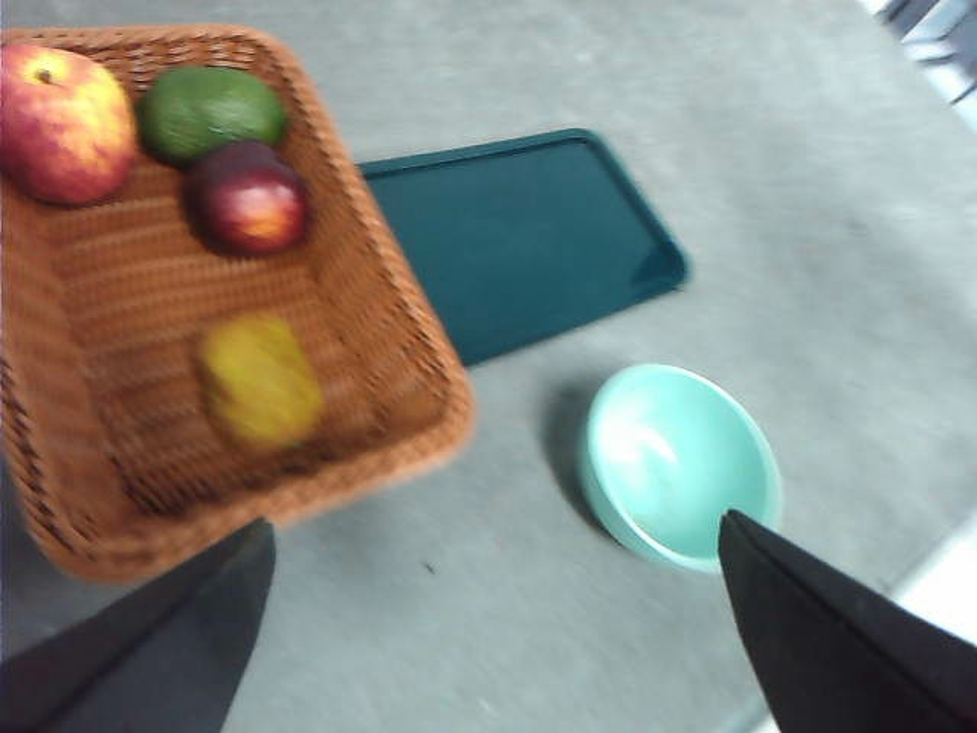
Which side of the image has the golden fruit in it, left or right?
Left.

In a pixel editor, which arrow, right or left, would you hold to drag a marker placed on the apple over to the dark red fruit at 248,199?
Right.

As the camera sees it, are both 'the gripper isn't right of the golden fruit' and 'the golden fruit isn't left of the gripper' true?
No.

